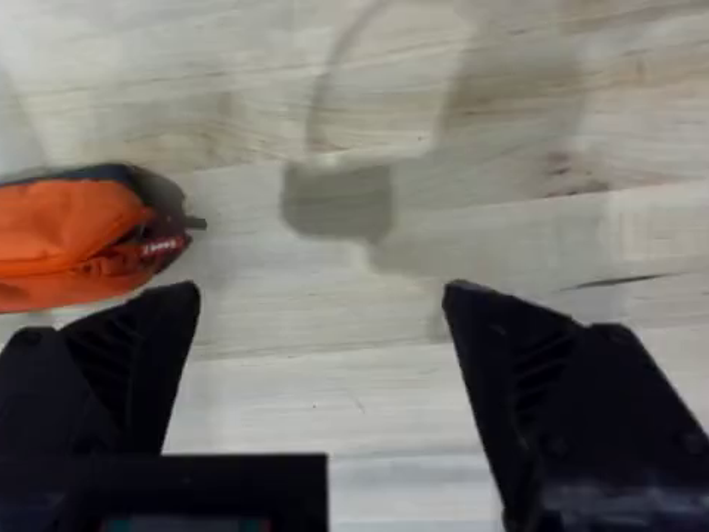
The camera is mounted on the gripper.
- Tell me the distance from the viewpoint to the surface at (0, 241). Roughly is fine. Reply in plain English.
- Roughly 0.28m.
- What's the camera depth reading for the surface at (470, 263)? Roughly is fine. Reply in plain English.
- The camera is 0.35m from the surface at (470, 263).
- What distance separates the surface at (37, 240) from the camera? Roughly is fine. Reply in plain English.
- Maybe 0.28m.
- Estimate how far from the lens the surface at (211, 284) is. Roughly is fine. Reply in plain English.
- About 0.37m from the camera.
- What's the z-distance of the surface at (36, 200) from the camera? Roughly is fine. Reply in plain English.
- The camera is 0.30m from the surface at (36, 200).
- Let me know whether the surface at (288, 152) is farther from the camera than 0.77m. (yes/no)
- No
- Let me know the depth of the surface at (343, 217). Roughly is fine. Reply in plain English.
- Roughly 0.35m.
